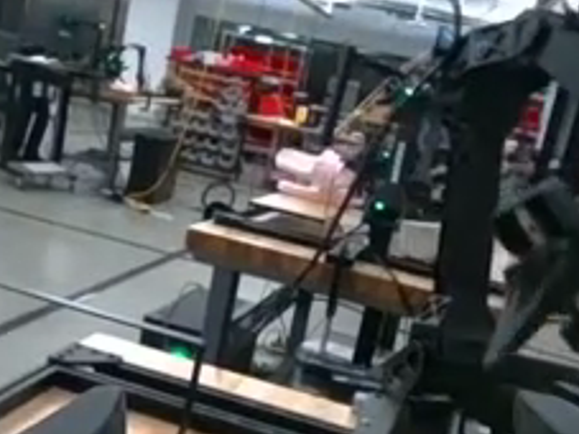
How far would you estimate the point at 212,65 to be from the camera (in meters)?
5.576

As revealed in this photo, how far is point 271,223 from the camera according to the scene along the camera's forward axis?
2.077 meters

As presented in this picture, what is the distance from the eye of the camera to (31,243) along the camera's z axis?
4831 mm

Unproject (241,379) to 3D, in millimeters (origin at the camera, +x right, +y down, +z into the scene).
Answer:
(-58, 193, 968)

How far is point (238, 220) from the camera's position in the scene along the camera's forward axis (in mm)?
2066

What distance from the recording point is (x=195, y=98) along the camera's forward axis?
18.552ft

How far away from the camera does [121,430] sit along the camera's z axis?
9.6 cm

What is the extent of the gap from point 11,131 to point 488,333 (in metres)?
5.481

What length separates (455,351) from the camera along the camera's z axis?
2.419ft

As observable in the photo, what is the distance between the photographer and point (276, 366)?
2.835 meters

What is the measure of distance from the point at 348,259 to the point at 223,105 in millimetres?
3875

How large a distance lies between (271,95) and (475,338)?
495.2 centimetres

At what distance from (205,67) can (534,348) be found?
5.040m

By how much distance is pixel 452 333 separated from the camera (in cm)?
73.4

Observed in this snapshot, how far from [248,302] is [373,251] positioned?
40.7 cm

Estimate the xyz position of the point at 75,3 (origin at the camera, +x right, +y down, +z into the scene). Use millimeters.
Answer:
(-1443, -1419, 5615)

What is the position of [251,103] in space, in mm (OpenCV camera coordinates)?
(-264, -749, 5611)
